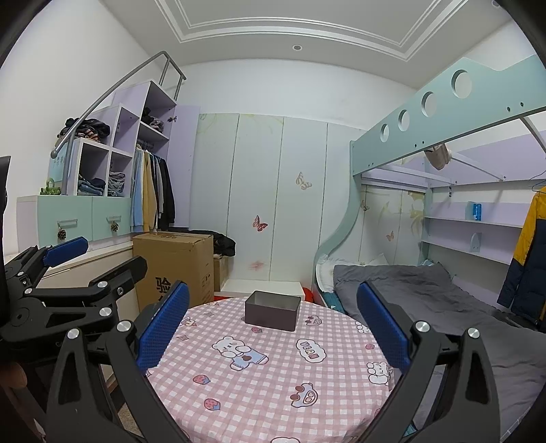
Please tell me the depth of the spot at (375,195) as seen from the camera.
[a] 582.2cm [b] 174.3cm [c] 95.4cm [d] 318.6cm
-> [b] 174.3cm
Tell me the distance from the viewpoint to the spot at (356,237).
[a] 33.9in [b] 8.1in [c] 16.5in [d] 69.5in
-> [d] 69.5in
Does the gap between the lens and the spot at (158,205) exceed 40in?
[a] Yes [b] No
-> [a] Yes
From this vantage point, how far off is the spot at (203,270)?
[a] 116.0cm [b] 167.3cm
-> [a] 116.0cm
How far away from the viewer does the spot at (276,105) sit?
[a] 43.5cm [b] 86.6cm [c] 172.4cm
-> [c] 172.4cm
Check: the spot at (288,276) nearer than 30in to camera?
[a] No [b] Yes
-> [a] No
